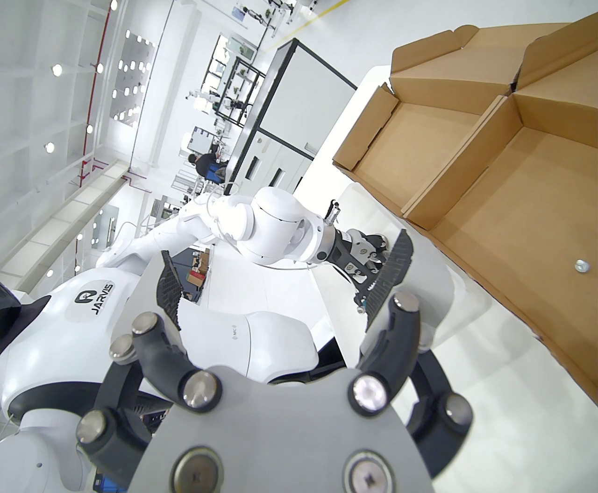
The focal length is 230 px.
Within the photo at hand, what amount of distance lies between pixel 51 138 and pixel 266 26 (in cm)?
499.0

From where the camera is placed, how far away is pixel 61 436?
0.966 feet

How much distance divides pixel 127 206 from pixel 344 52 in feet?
19.278

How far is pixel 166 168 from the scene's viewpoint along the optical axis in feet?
19.540

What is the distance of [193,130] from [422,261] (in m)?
6.438

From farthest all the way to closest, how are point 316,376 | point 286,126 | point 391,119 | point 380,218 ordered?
point 286,126 → point 316,376 → point 391,119 → point 380,218

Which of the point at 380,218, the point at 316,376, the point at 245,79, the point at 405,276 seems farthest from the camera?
the point at 245,79

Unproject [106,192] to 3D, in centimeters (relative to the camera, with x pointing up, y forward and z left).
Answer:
(113.1, 531.3, 427.1)

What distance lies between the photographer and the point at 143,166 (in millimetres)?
5862

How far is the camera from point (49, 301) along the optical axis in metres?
0.401

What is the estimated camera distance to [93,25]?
12.637 ft

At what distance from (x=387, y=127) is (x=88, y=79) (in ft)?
21.478

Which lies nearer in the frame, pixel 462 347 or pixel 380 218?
pixel 462 347

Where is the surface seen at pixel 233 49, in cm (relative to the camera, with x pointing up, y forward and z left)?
(444.1, 504.0, 119.4)

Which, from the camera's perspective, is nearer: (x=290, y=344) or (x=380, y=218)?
(x=380, y=218)

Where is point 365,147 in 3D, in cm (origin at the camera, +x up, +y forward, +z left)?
(24.7, 58.7, -21.3)

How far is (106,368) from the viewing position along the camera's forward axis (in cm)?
35.0

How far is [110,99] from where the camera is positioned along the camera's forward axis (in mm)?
5017

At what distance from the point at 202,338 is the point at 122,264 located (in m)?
0.254

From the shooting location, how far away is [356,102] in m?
0.720

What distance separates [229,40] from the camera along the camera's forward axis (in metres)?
4.950

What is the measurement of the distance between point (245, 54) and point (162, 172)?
3.585 m

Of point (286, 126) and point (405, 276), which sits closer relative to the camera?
point (405, 276)
